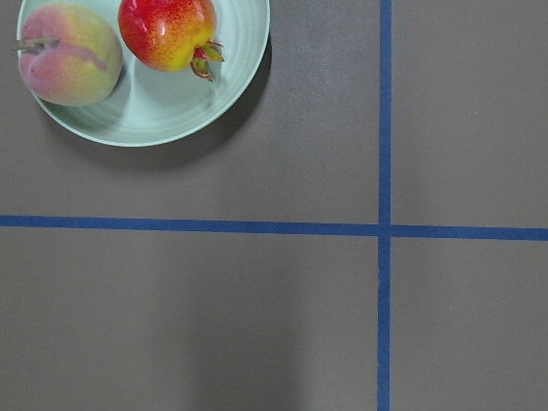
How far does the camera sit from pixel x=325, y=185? From the lens, pixel x=325, y=185 is about 38.8cm away.
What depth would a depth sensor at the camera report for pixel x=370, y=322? Measured from the camera, pixel x=370, y=322 is 36.9cm away.
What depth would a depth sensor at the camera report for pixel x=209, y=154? The photo places pixel x=209, y=154 at a depth of 40.1cm.
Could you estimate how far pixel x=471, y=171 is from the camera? The range from the camera to pixel x=471, y=171 is 37.8cm.
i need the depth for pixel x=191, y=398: Pixel x=191, y=398 is at a depth of 37.3cm.
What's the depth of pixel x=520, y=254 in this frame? Pixel x=520, y=254 is at a depth of 36.6cm.
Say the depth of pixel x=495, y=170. Pixel x=495, y=170 has a depth from the camera of 37.6cm.
